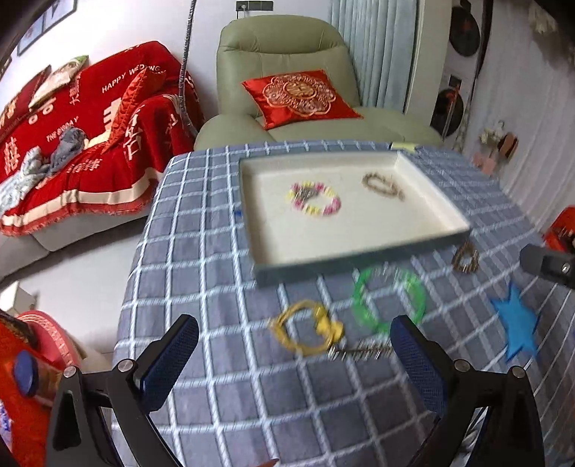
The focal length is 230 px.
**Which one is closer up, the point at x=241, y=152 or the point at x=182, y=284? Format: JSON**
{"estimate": "point at x=182, y=284"}

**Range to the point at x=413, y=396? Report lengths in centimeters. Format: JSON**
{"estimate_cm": 13.6}

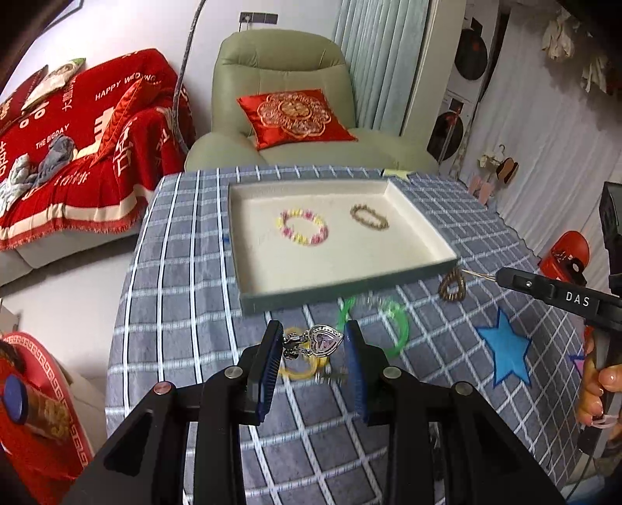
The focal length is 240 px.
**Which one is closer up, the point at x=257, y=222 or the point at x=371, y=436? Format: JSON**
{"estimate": "point at x=371, y=436"}

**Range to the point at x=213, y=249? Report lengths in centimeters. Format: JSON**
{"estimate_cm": 28.1}

